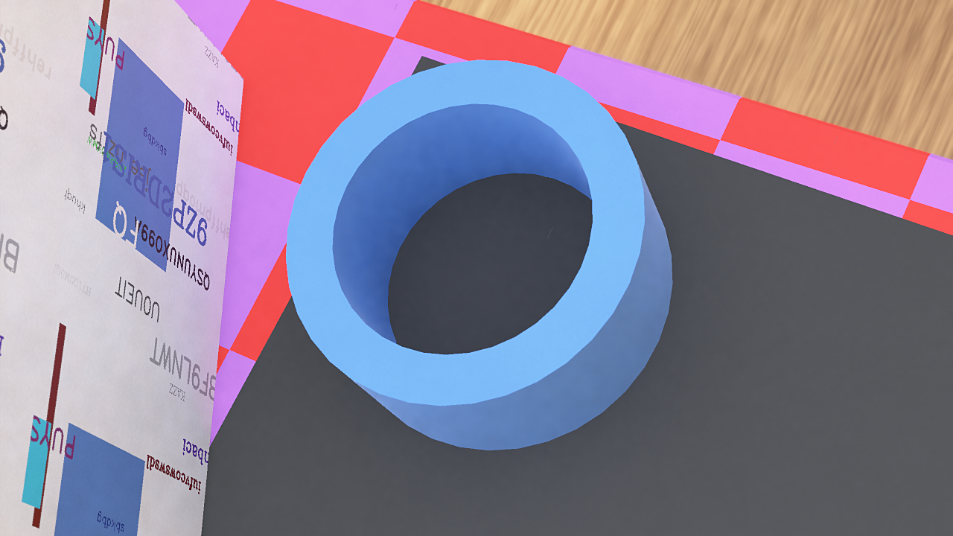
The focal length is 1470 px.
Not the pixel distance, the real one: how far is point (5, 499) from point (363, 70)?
204 mm
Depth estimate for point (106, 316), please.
407 mm
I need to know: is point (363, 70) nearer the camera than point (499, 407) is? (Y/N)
N
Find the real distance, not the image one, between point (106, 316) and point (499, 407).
112 mm
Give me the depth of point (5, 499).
354 mm
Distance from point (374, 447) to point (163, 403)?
64 mm
